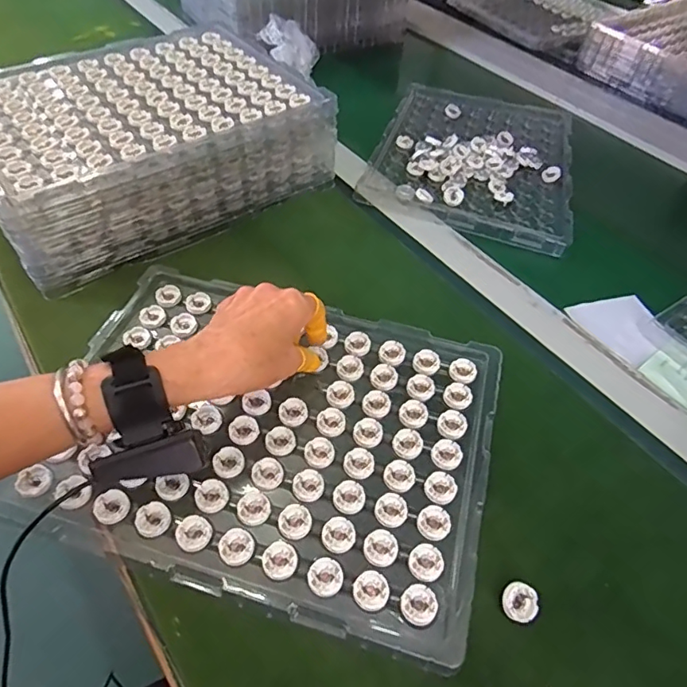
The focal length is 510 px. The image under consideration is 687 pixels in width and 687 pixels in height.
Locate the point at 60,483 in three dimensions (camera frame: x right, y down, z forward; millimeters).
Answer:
(-205, 101, 371)

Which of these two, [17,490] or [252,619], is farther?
[17,490]

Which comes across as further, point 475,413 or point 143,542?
point 475,413

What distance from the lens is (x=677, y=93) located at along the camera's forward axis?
0.843 m

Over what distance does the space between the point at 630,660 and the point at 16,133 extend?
25.94 inches

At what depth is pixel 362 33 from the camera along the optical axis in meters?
0.929

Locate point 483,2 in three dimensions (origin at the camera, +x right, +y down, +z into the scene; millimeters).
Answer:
(294, -718, 1083)

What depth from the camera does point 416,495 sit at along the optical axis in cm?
37.7

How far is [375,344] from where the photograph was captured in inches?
18.35

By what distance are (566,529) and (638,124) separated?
2.419 feet

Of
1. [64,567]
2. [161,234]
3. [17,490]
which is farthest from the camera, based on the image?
[64,567]

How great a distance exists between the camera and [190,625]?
327 millimetres

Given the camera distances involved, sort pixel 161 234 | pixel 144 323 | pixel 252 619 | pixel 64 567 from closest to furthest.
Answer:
pixel 252 619
pixel 144 323
pixel 161 234
pixel 64 567

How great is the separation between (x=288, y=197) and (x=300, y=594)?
43.0cm

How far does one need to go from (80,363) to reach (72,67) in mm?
419

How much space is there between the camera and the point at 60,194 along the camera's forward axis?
1.445 feet

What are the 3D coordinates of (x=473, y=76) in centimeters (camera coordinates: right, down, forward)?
(35.9, -73.7, 141.9)

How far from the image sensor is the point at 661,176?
2.990 feet

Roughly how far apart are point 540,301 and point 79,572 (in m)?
0.952

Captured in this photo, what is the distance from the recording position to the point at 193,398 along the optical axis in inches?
13.30

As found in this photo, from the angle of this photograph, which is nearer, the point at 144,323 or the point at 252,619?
the point at 252,619

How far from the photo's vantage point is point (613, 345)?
19.82 inches

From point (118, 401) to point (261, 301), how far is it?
0.392 ft
